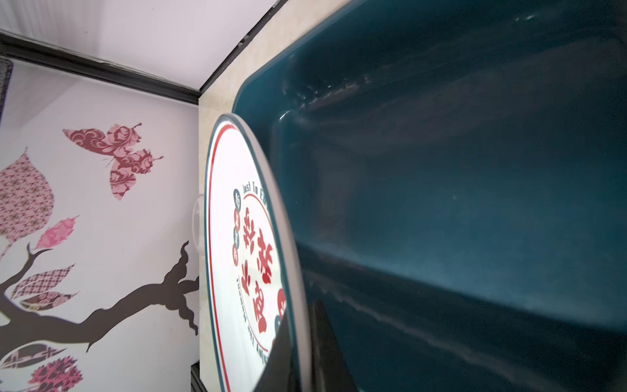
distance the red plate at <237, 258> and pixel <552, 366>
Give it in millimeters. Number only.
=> 213
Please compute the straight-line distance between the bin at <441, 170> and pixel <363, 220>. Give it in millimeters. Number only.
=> 80
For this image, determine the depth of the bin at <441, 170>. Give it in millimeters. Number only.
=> 170
